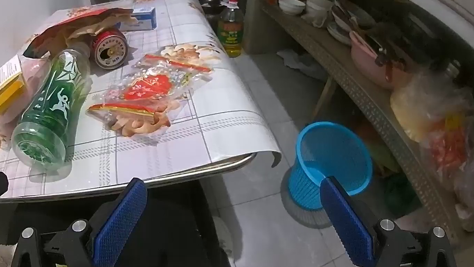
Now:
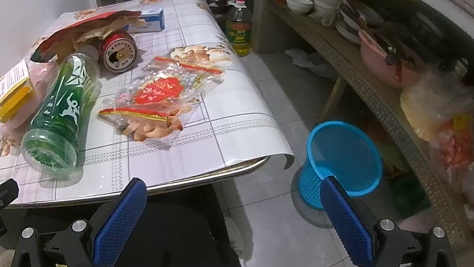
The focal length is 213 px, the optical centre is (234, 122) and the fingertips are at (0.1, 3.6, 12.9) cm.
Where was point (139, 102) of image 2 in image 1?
[128, 98]
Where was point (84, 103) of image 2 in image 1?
[74, 99]
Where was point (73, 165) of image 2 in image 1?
[62, 160]
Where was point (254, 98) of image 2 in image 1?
[242, 96]
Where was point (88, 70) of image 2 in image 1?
[79, 66]
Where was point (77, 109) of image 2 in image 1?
[67, 104]
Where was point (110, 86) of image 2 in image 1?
[101, 82]
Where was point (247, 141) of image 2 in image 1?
[233, 138]
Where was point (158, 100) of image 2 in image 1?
[147, 97]
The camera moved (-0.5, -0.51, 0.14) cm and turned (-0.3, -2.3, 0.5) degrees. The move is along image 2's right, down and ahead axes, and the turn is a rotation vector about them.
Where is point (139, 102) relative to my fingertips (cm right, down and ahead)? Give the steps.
Match in image 1: (128, 98)
Lens distortion: too large to triangulate
Estimated depth: about 25.7 cm
Right of the camera: about -12.3 cm
Down from the camera: about -2.6 cm
From the fingertips = (right, down, depth) - fingertips = (-12.3, -2.6, 25.7) - (0.1, 3.6, 12.9) = (-12.4, -6.2, 12.8) cm
Would the fingertips close on that exact spot? no
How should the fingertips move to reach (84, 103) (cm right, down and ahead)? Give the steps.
Match in image 1: (74, 99)
Lens distortion: too large to triangulate
Estimated depth: about 22.3 cm
Right of the camera: about -19.1 cm
Down from the camera: about -2.4 cm
From the fingertips = (right, down, depth) - fingertips = (-19.1, -2.4, 22.3) - (0.1, 3.6, 12.9) = (-19.2, -6.0, 9.4) cm
Would the fingertips close on that exact spot? no
